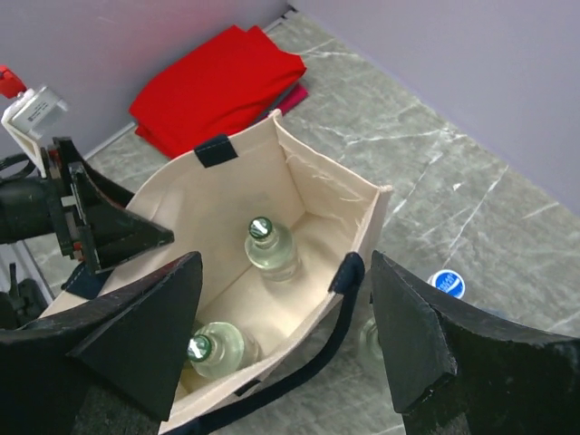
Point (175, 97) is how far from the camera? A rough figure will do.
around 26 in

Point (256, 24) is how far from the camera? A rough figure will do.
around 31 in

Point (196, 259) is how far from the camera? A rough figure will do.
around 5 in

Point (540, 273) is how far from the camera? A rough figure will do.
around 20 in

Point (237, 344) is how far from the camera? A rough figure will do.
around 16 in

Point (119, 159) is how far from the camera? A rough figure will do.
around 27 in

